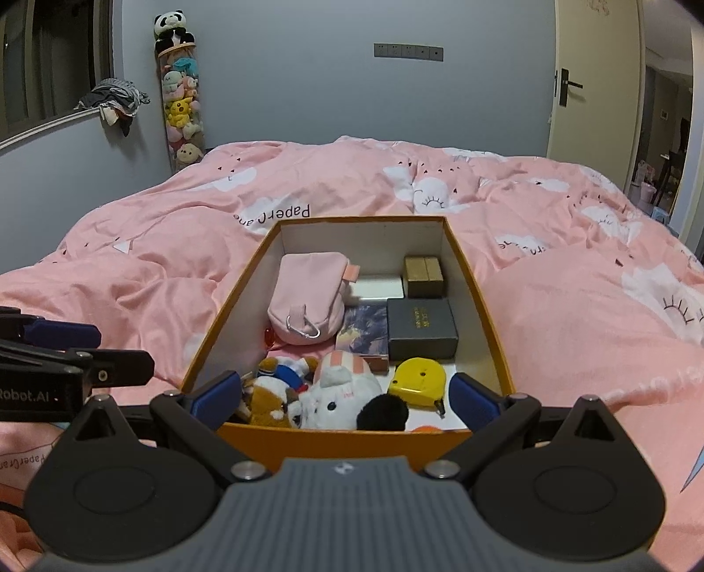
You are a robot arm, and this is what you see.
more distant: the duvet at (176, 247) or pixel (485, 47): Pixel (485, 47)
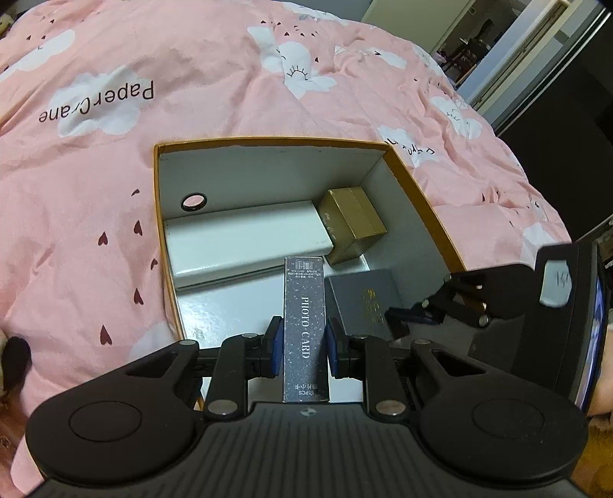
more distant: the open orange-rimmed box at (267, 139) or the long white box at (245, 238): The long white box
